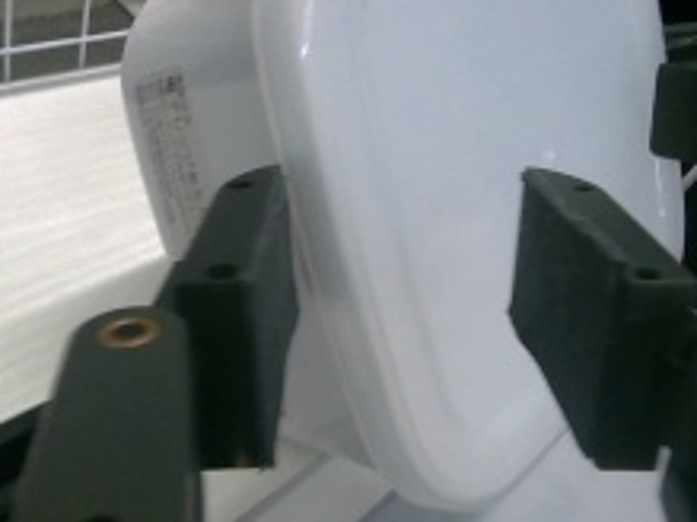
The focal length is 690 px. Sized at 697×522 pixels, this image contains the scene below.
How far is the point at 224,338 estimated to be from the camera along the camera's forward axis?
82 mm

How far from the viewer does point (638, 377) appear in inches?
3.24

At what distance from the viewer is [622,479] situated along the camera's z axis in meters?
0.454

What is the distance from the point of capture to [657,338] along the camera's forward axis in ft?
0.263

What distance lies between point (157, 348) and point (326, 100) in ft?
0.217

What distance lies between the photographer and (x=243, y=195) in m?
0.108

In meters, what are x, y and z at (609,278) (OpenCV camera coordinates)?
(0.031, 0.002, 0.083)

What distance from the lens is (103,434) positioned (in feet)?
0.205

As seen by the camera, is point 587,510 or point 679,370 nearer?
point 679,370

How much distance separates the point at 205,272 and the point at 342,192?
0.048 m

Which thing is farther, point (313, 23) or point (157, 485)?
point (313, 23)

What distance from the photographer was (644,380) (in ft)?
0.271

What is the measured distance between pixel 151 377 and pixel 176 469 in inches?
0.54

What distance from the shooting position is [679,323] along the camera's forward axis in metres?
0.080

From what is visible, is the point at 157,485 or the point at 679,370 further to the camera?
the point at 679,370

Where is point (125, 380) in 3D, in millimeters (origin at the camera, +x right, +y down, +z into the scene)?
(-22, 12, 69)

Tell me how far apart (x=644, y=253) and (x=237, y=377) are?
0.173 ft
